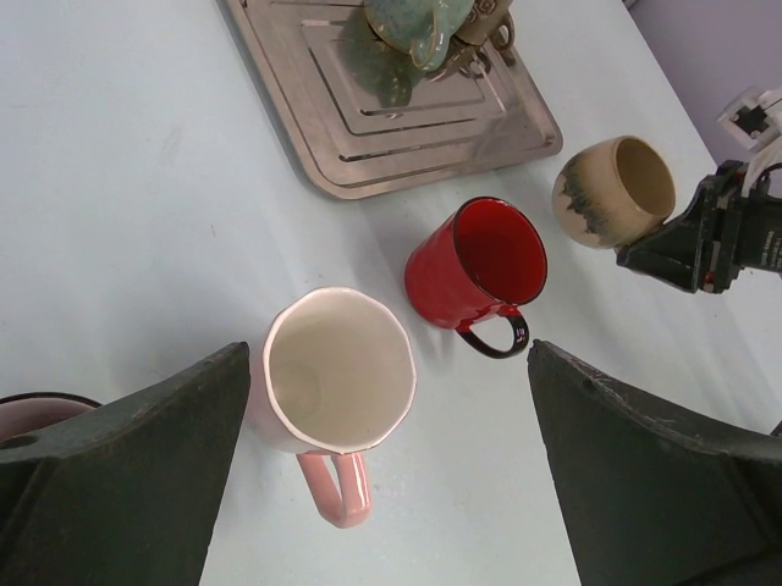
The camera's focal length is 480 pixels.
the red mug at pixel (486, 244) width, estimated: 0.092 m
